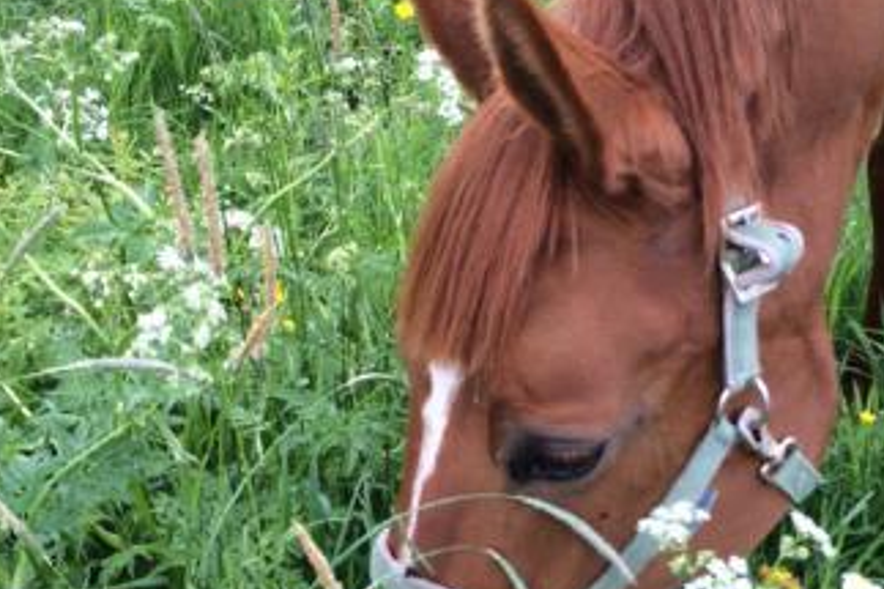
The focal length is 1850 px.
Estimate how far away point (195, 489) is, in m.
1.17
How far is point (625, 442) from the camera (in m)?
1.07
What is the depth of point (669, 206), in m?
1.04
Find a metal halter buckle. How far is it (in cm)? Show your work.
Pixel: (748, 256)
Edges: (737, 209), (754, 299)
Size in the image = sqrt((754 - 737)**2 + (299 - 209)**2) = 92 px
Actual size ~ 5.3 cm
Depth = focal length * actual size / size in the image = 1850 * 5.3 / 92 = 106.6 cm
